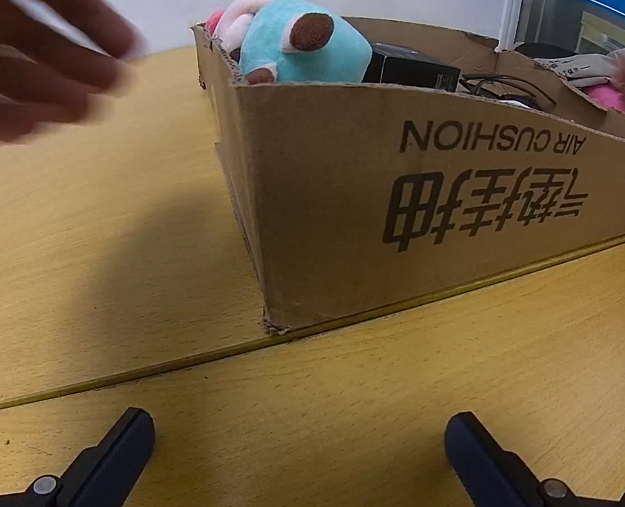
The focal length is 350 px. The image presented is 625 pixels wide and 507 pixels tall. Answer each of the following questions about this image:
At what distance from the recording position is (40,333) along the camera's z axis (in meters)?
0.124

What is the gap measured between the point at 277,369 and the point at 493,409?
0.085 m

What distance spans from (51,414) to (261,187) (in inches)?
4.83

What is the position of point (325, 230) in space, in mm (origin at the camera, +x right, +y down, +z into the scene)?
(3, -6, 93)

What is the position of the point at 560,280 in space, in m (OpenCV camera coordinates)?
(0.142, 0.009, 0.161)

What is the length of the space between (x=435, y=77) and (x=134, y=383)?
32.8 centimetres

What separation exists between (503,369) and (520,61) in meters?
0.471

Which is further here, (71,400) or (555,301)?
(555,301)

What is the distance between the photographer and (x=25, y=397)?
0.329 feet

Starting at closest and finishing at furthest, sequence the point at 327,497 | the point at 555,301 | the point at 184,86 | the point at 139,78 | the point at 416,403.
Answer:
the point at 327,497, the point at 416,403, the point at 555,301, the point at 184,86, the point at 139,78

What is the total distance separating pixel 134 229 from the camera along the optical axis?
0.174 m

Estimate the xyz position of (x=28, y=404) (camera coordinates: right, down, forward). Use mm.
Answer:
(-121, 59, 99)

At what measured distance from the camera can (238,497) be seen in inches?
3.41

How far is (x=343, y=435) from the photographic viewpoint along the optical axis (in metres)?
0.104

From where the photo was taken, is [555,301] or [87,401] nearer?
[87,401]

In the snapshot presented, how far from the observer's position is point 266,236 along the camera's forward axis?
0.293 feet

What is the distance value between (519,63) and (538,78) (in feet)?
0.140

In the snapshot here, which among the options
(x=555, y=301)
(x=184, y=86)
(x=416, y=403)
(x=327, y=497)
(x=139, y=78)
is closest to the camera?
(x=327, y=497)

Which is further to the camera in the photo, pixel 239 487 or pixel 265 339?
pixel 265 339

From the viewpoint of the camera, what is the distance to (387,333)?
0.435ft

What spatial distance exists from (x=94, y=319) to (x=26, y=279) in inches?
2.72

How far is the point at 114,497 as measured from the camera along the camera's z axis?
64mm

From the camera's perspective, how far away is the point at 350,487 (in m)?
0.090
